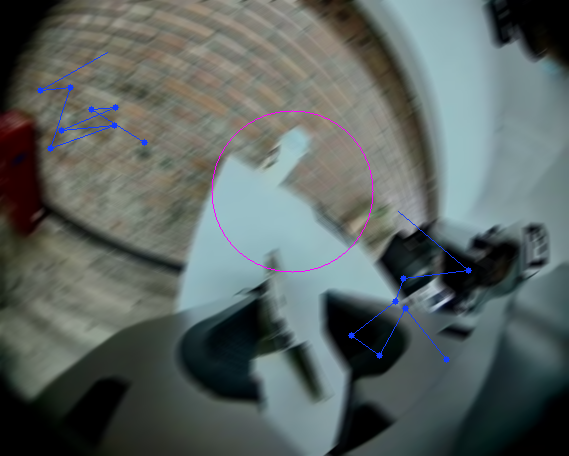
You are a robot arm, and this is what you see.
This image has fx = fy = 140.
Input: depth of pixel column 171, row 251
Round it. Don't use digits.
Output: sixty-one centimetres
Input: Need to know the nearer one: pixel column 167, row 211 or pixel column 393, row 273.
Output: pixel column 167, row 211
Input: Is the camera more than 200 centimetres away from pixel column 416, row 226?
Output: no
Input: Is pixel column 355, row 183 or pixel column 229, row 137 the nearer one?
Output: pixel column 229, row 137
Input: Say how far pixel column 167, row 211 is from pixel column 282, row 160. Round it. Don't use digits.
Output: forty-nine centimetres
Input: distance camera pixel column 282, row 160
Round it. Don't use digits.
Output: thirty-seven centimetres
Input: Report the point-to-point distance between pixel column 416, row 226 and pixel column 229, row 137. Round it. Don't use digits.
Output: one hundred sixty-four centimetres
